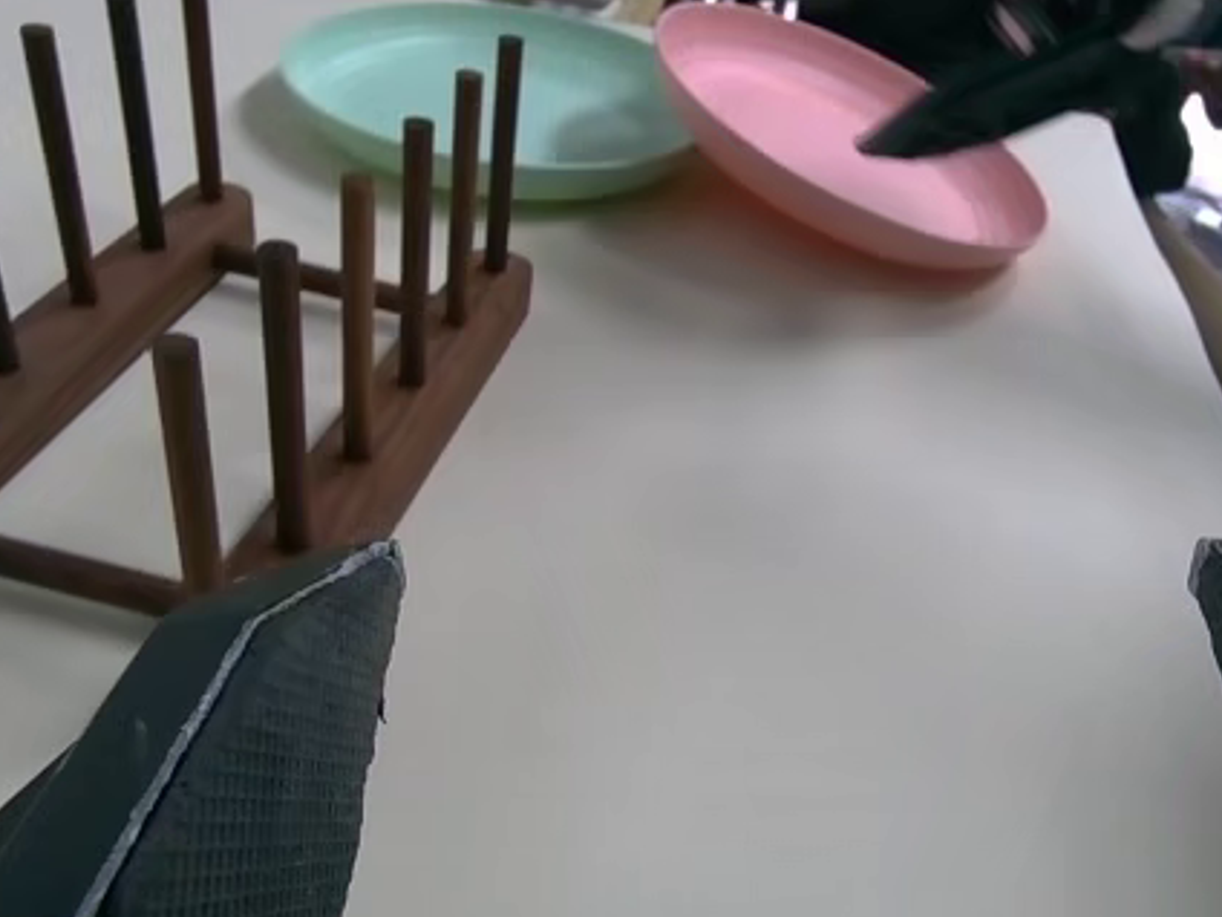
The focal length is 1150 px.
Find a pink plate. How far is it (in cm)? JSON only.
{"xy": [773, 93], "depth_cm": 56.1}
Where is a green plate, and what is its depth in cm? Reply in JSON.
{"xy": [600, 131], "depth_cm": 51.2}
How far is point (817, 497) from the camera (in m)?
0.342
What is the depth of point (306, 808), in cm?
8.0
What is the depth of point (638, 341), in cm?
39.5
